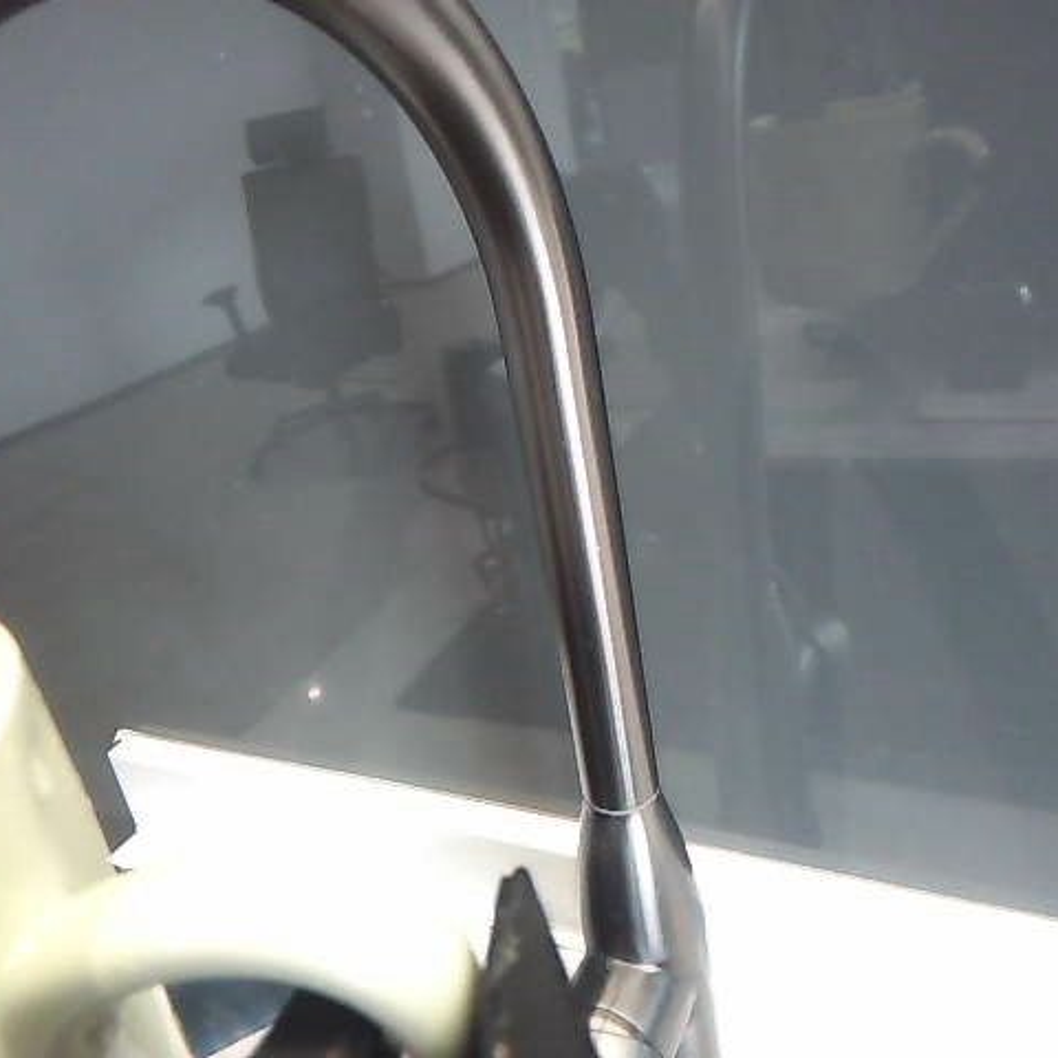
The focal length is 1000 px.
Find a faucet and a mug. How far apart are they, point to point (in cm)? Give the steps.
Faucet: at (642, 979), depth ≈ 31.6 cm
Mug: at (838, 214), depth ≈ 27.8 cm
Gap across the image ≈ 23.4 cm
Depth gap = 31.6 - 27.8 = 3.8 cm
Distance = √(gap across the image² + depth gap²) = √(23.4² + 3.8²) = 23.7 cm
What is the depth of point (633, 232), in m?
0.30
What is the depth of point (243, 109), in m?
0.34
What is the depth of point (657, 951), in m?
0.32
